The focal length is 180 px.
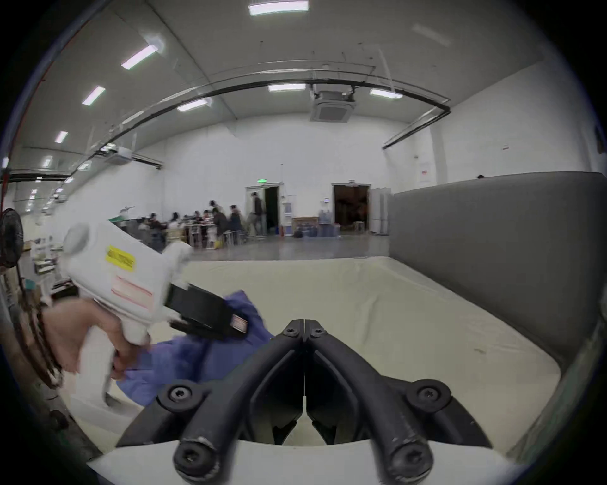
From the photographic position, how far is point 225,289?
85.9 cm

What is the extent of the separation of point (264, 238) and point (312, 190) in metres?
2.703

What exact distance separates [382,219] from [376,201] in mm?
747

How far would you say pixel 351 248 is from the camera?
4.524 meters

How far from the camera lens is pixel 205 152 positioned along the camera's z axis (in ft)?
21.407

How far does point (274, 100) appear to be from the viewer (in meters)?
5.341

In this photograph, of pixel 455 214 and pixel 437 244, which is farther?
pixel 437 244

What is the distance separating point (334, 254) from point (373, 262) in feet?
8.624

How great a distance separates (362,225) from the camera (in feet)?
25.493

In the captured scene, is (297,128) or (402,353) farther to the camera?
(297,128)

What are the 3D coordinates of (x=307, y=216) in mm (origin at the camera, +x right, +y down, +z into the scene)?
(147, -1046, 7191)

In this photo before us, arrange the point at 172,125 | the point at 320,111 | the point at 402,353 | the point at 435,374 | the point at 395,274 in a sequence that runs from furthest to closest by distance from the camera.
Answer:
the point at 172,125
the point at 320,111
the point at 395,274
the point at 402,353
the point at 435,374

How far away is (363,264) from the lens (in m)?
1.205

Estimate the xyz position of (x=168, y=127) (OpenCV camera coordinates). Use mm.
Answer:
(-5980, -5130, 5389)

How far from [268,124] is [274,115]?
542 millimetres

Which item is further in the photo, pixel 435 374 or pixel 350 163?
pixel 350 163

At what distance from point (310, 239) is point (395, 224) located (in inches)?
196.21

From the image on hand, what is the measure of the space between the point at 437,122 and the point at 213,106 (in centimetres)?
897.7

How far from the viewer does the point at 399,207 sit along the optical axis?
1.166m

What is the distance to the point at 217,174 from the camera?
672.7 centimetres

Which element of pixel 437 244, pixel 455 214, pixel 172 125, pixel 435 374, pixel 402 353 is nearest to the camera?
pixel 435 374

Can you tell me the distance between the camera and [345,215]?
7685mm

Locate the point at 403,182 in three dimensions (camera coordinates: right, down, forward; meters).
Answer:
(4.545, -2.734, 7.040)
